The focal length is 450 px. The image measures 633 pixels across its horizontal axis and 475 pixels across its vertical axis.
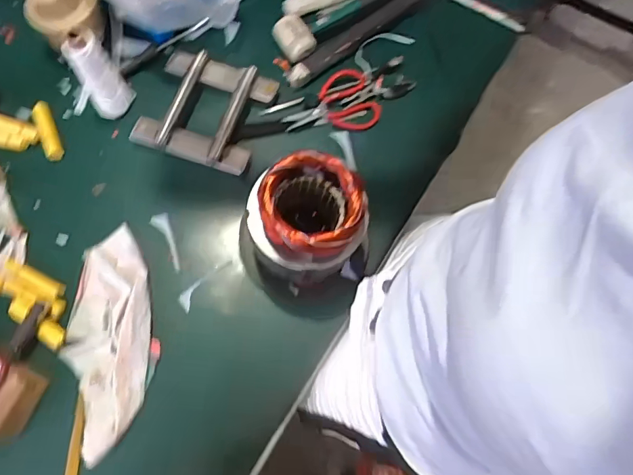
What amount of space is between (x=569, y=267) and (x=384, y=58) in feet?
2.055

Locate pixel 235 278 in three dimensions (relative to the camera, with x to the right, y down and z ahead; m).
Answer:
(-0.143, 0.071, 0.762)

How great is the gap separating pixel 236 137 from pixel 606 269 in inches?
22.95

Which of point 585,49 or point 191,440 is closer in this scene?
point 191,440

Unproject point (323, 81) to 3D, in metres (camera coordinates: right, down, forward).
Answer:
(0.008, -0.265, 0.767)

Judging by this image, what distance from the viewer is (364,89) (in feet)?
2.533

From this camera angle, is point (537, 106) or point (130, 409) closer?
point (130, 409)

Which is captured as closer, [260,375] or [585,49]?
[260,375]

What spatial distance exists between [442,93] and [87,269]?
645 mm

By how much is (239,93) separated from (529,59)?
4.338 feet

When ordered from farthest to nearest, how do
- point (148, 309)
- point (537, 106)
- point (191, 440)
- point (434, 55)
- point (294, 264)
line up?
point (537, 106), point (434, 55), point (191, 440), point (148, 309), point (294, 264)

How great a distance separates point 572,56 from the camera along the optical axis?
5.632 ft

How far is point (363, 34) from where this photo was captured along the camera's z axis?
78.8 cm

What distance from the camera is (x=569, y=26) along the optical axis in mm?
1685

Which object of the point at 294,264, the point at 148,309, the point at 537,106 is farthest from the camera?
the point at 537,106

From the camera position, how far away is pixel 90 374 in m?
0.597

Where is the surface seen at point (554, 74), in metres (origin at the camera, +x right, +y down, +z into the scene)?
(0.823, -0.576, 1.695)

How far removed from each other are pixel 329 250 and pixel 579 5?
5.354ft

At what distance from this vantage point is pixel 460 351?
0.320m

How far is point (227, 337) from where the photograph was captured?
2.503 ft

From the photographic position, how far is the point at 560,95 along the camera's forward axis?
1.726 meters

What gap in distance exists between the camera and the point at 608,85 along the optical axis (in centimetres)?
177.9

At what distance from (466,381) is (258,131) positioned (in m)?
0.540
